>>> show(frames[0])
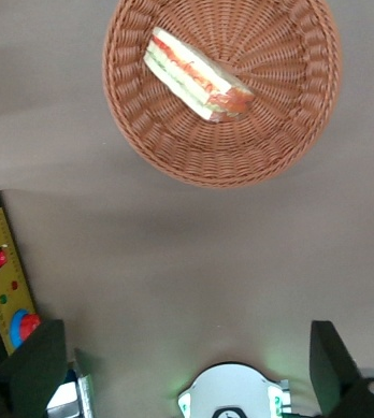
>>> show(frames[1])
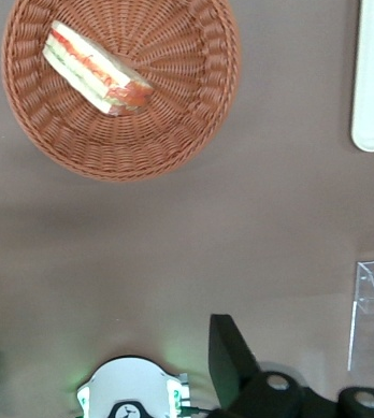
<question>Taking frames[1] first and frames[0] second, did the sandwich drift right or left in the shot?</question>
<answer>Right.</answer>
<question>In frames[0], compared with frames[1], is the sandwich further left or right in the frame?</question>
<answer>Right.</answer>
